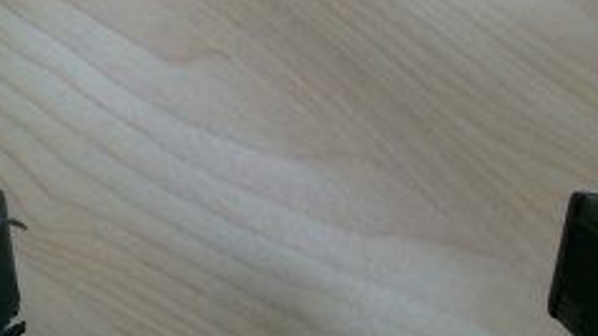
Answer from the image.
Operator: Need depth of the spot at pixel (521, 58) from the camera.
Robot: Approximately 7.8 in
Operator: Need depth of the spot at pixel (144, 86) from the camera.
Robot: Approximately 6.3 in
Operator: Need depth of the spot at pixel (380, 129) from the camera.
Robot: Approximately 7.0 in
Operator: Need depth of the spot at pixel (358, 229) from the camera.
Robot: Approximately 6.7 in
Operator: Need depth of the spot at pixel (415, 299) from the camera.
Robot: Approximately 6.7 in
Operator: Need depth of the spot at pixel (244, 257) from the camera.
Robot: Approximately 6.2 in
